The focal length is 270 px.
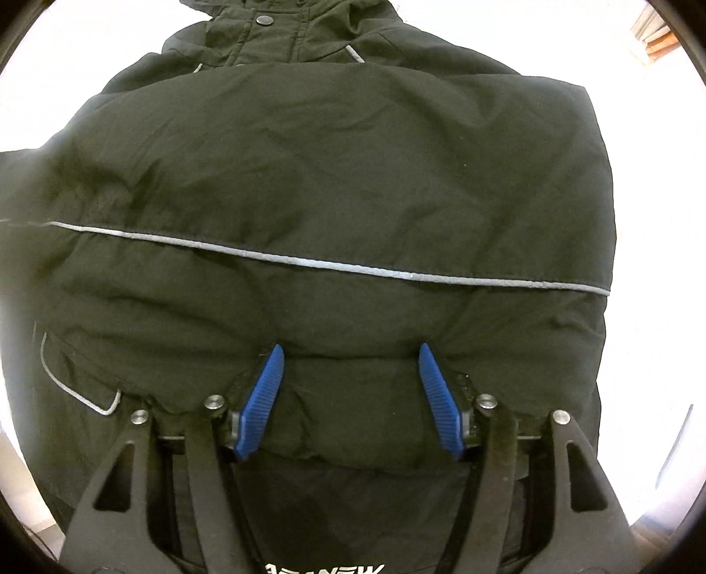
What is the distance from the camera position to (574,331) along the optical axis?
108mm

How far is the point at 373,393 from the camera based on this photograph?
0.113 m

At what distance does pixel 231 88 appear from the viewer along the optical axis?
129 millimetres

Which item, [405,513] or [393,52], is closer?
[405,513]

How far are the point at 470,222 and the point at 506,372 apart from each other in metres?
0.075

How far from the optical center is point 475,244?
11.9 cm

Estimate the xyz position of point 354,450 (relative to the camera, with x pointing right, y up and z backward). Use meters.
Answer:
(0.003, -0.073, -0.104)

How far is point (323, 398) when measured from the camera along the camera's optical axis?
0.370ft

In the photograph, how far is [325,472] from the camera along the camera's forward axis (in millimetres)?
105

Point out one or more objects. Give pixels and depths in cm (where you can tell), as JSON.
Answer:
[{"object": "large black jacket", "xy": [335, 186], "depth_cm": 12.4}, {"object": "snap button", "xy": [264, 19]}]

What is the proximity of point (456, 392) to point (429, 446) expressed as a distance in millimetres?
44

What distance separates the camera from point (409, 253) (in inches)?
4.69

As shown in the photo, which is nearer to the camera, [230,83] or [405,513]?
[405,513]

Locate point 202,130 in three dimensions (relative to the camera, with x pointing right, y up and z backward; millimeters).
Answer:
(-87, 92, -126)

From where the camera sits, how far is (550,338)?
4.34 inches

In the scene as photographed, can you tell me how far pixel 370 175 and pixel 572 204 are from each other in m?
0.123

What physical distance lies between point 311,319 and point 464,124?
0.131 meters
